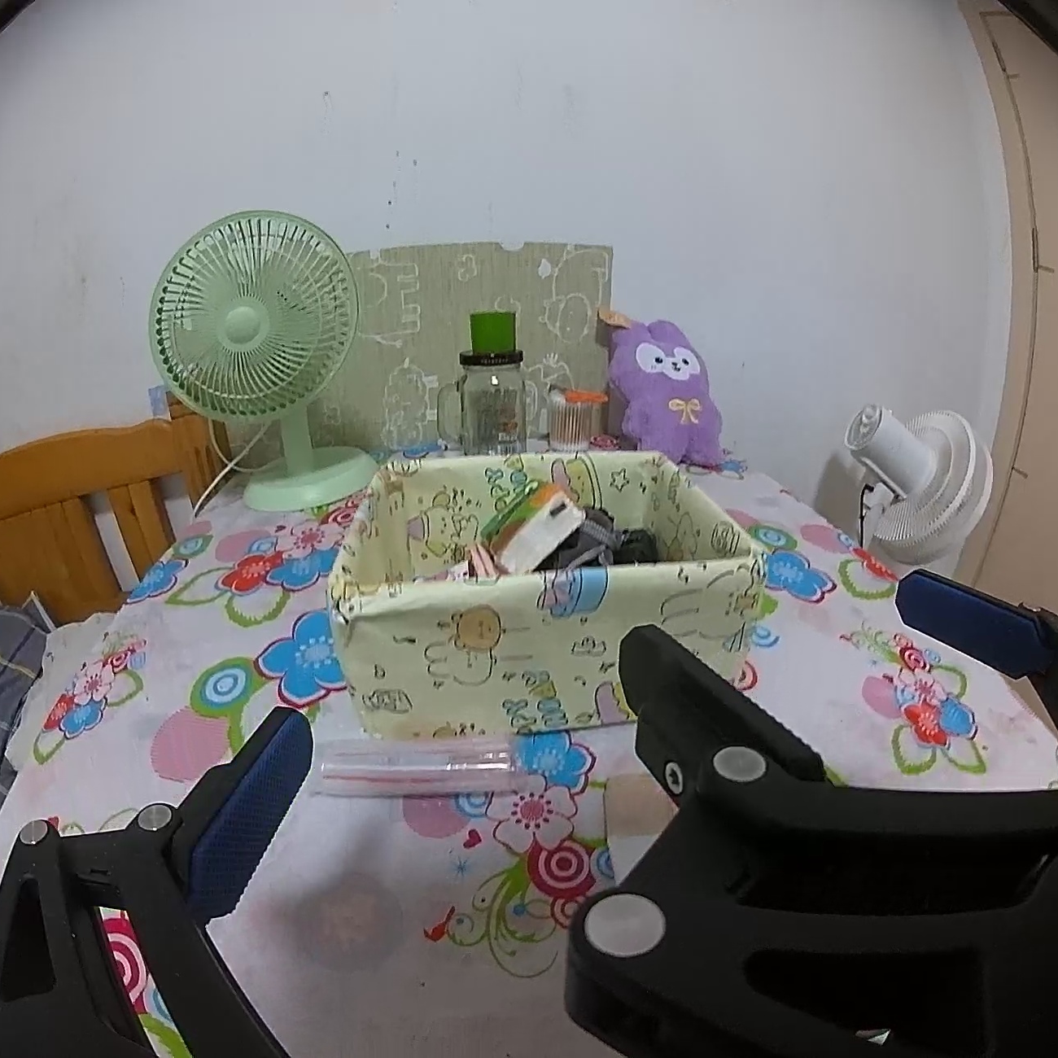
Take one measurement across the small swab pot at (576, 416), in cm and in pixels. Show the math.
Actual span ~ 7.2 cm
Edge pixels: (549, 418), (604, 424)
Span in the image = sqrt((604 - 549)**2 + (424 - 418)**2) = 55 px
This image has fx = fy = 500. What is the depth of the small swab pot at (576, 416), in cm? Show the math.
Depth = focal length * actual span / span in the image = 500 * 7.2 / 55 = 65.5 cm
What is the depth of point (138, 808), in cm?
19.0
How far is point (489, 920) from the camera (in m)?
0.16
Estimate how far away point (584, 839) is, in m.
0.20
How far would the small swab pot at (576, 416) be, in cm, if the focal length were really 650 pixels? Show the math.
Depth = focal length * actual span / span in the image = 650 * 7.2 / 55 = 85.1 cm
